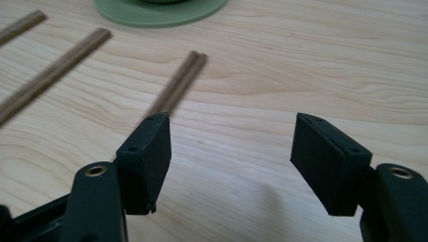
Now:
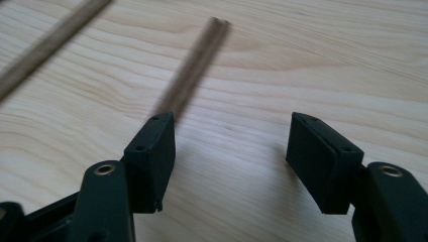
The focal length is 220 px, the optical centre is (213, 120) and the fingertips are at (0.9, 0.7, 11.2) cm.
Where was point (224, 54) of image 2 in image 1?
[201, 81]
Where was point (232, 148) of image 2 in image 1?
[201, 159]
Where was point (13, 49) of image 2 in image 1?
[23, 76]
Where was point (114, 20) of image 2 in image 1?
[111, 52]
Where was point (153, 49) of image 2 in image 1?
[141, 77]
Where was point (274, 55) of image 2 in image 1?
[243, 82]
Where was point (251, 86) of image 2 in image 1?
[222, 107]
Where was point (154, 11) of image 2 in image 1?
[145, 45]
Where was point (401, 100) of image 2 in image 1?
[348, 119]
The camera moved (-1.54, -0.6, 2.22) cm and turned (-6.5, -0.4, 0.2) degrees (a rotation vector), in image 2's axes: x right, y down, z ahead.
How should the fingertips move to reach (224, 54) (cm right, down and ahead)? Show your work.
Match in image 1: (201, 81)
Lens distortion: small
Without the rotation = (201, 81) rotated by (6.5, 0.4, -0.2) degrees = (202, 55)
Parallax in x = 202 - 224 = -22 px
Pixels from centre = 202 - 213 = -11 px
Depth = (focal length * move right - pixels from centre * move ahead) / parallax = (220 * (-1.54) - (-11) * 2.22) / (-22) = (-338.8 - (-24.42)) / (-22) = -314.38 / (-22) = 14.3 cm
Right of the camera = (x - centre x) * depth / focal length = (224 - 213) * 14.3 / 220 = 0.7 cm
Down from the camera = (y - centre y) * depth / focal length = (54 - 120) * 14.3 / 220 = -4.3 cm
Offset = (right, down, depth) - fingertips = (0.7, -4.3, 14.3) - (0.9, 0.7, 11.2) = (-0.2, -5.0, 3.1) cm
Between the fingers? no
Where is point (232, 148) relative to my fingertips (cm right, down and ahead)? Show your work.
Match in image 1: (201, 159)
Lens distortion: small
Without the rotation = (201, 159) rotated by (6.5, 0.4, -0.2) degrees = (203, 134)
Parallax in x = 203 - 232 = -29 px
Pixels from centre = 203 - 213 = -10 px
Depth = (focal length * move right - pixels from centre * move ahead) / parallax = (220 * (-1.54) - (-10) * 2.22) / (-29) = (-338.8 - (-22.2)) / (-29) = -316.6 / (-29) = 10.9 cm
Right of the camera = (x - centre x) * depth / focal length = (232 - 213) * 10.9 / 220 = 0.9 cm
Down from the camera = (y - centre y) * depth / focal length = (148 - 120) * 10.9 / 220 = 1.4 cm
Offset = (right, down, depth) - fingertips = (0.9, 1.4, 10.9) - (0.9, 0.7, 11.2) = (0.0, 0.7, -0.3) cm
Between the fingers? yes
